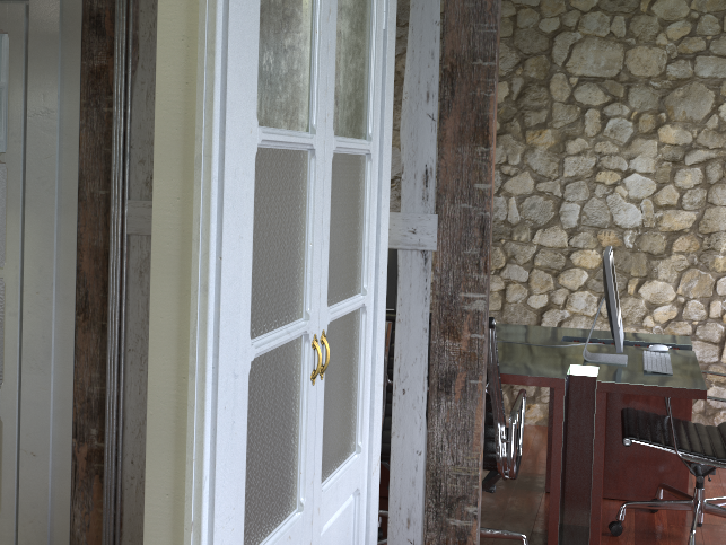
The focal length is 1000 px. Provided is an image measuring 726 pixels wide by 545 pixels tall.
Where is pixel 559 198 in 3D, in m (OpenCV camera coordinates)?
(1.18, -0.45, 5.95)

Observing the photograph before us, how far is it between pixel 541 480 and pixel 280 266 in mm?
3236

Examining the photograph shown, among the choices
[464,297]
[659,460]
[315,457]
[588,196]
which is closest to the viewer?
[315,457]

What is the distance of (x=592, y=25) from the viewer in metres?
5.79

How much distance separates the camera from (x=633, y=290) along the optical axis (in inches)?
232

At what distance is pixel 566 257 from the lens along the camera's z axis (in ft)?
19.6

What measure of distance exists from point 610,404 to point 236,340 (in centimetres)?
319

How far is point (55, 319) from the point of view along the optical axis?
3.64 meters

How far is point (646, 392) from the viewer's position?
12.7 feet

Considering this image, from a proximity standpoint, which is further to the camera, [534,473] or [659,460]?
[534,473]

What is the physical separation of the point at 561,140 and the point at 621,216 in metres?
0.58

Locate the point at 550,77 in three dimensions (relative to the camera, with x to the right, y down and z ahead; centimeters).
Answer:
(112, -117, 589)

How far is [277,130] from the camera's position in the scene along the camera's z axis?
6.87 ft

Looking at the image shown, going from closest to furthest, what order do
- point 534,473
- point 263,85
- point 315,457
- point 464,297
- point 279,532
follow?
point 263,85, point 279,532, point 315,457, point 464,297, point 534,473

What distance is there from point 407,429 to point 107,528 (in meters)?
1.15

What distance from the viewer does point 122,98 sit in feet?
11.4

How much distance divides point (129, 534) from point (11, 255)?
107cm

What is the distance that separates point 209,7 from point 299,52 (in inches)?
18.8

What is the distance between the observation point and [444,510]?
332cm

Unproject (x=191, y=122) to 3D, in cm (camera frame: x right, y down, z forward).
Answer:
(-30, -27, 179)

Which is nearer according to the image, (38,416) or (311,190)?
(311,190)

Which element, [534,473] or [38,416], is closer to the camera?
[38,416]

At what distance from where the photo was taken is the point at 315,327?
2.40 meters
